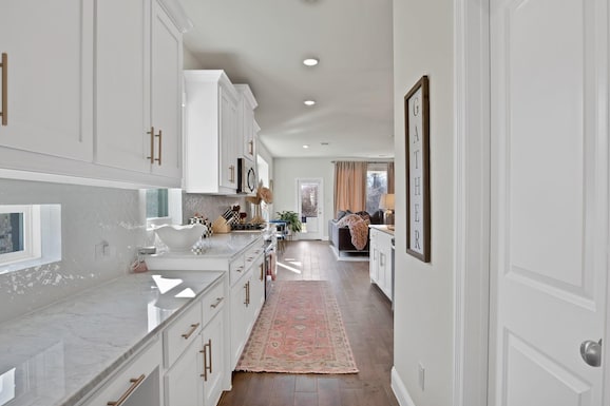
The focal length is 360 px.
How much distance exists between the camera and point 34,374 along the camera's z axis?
33.6 inches

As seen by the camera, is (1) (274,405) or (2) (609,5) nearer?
(2) (609,5)

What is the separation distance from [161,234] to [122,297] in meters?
0.86

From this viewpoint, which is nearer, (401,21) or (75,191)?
(75,191)

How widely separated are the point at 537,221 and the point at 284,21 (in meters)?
2.46

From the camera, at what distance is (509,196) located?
1.19m

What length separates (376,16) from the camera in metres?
2.75

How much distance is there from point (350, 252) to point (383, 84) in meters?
4.01

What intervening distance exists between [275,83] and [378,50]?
1.39 metres

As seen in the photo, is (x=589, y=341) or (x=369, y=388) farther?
(x=369, y=388)

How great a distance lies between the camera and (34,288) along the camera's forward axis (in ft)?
4.40

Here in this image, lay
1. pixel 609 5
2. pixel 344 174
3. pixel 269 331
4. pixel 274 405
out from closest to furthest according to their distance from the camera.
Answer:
pixel 609 5 < pixel 274 405 < pixel 269 331 < pixel 344 174

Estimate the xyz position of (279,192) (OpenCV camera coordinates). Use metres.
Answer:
(-0.80, -0.32, 10.98)

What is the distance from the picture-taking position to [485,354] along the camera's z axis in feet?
4.28

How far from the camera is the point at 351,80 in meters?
4.21

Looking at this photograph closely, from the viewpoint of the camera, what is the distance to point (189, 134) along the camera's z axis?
3.10 m

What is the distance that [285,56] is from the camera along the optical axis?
3489mm

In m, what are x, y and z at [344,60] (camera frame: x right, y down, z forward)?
(0.40, -1.44, 3.61)

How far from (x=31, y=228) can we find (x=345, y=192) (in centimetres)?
972

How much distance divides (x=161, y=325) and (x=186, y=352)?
1.22ft

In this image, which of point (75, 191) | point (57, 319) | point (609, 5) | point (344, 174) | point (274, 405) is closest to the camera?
point (609, 5)

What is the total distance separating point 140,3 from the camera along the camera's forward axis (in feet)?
5.24

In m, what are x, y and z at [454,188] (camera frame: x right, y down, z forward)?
(0.58, -0.06, 1.38)
